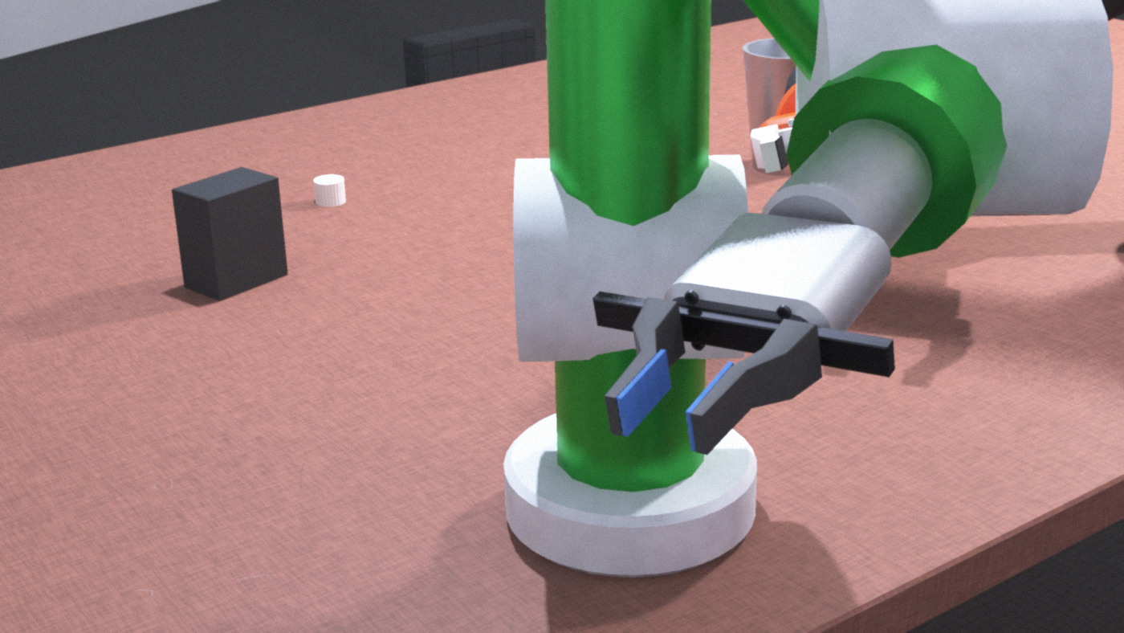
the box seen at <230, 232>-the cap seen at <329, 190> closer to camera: The box
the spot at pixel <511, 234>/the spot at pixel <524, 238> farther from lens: The spot at pixel <511, 234>
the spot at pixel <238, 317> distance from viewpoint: 106.7 cm
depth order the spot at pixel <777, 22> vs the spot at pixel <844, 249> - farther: The spot at pixel <777, 22>
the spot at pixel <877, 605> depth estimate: 73.8 cm
